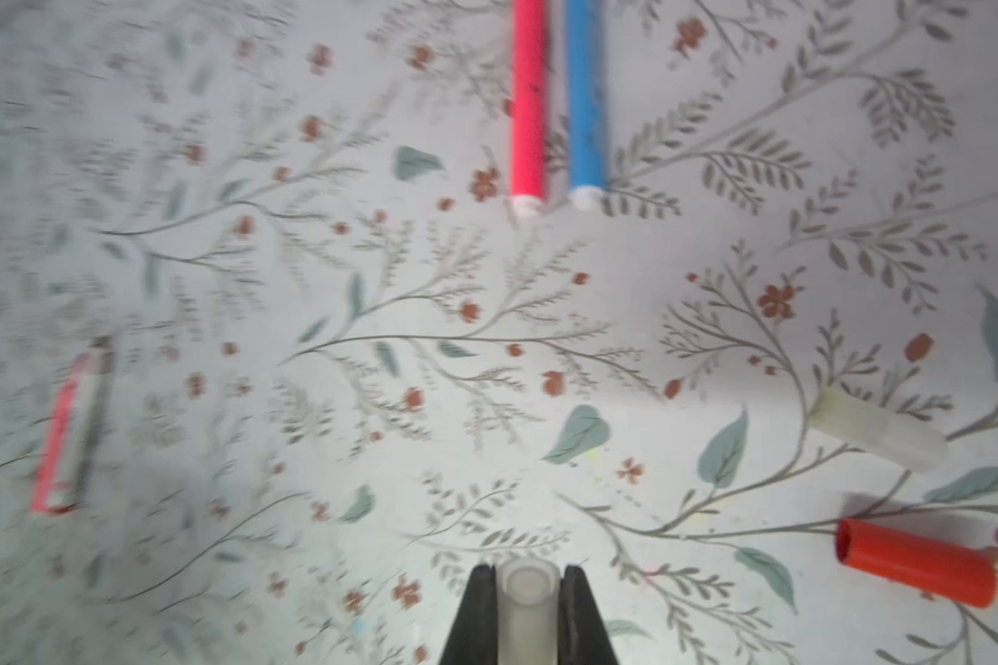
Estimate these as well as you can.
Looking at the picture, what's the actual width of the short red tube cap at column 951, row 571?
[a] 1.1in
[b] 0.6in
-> b
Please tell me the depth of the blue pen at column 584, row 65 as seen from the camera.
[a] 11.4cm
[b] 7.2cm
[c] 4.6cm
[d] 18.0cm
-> d
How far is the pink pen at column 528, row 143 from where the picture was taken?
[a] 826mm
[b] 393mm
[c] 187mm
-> c
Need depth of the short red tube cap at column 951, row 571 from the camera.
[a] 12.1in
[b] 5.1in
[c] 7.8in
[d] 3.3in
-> b
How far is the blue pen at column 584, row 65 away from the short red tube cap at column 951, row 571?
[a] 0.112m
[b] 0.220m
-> b
